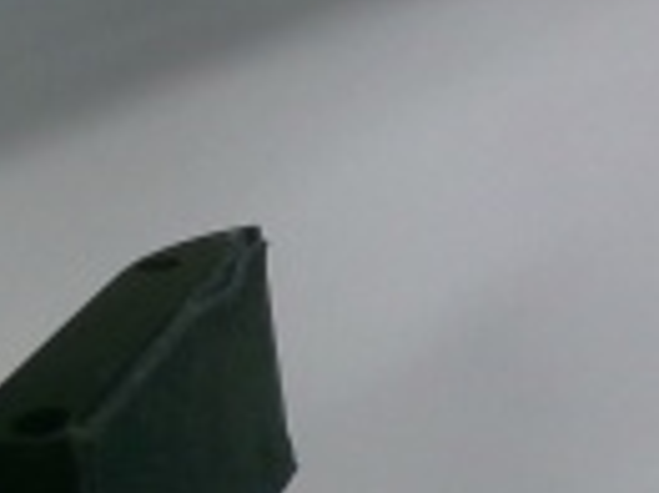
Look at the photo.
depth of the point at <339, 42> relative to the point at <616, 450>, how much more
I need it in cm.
4.9 cm
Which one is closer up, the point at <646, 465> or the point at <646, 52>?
the point at <646, 465>
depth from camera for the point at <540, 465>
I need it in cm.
19.3 cm
